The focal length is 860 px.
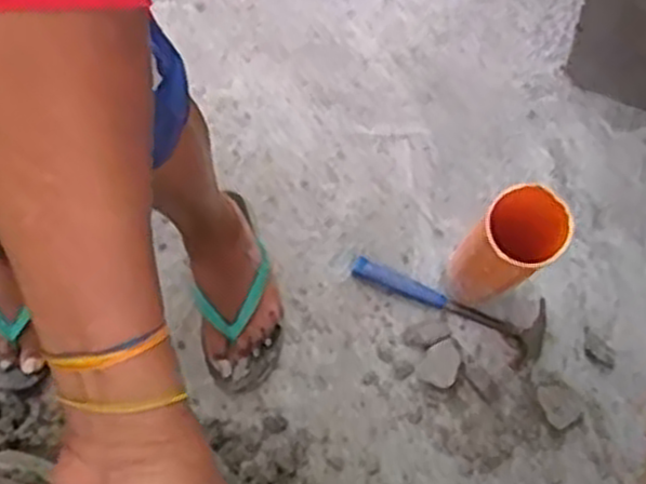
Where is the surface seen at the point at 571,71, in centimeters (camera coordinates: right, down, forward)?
(35.7, -24.5, 121.7)

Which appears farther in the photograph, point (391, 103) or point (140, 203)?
point (391, 103)

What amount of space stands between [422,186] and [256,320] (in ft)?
0.969

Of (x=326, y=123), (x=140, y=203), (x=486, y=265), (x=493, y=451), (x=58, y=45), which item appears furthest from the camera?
(x=326, y=123)

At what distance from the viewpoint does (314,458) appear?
3.665 feet

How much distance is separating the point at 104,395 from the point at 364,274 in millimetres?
784

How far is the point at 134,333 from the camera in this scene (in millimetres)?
383

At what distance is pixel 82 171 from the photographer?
34.4 centimetres

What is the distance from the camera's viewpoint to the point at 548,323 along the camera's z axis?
3.732 feet

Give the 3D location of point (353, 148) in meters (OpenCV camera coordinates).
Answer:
(0.043, -0.132, 1.207)

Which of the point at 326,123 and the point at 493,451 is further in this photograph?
the point at 326,123

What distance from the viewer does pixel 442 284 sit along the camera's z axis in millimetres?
1137

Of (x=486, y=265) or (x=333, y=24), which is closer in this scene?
(x=486, y=265)

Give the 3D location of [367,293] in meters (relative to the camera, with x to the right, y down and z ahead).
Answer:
(0.060, 0.069, 1.158)

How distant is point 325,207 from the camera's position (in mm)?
1188

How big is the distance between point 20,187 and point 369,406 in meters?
0.830

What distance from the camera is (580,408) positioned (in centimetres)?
109.3

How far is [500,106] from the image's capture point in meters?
1.217

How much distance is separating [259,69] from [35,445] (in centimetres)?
59.6

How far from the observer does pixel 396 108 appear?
48.20 inches

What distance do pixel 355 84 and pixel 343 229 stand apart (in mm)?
220

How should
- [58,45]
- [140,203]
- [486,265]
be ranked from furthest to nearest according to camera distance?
[486,265] → [140,203] → [58,45]

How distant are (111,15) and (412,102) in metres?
0.945
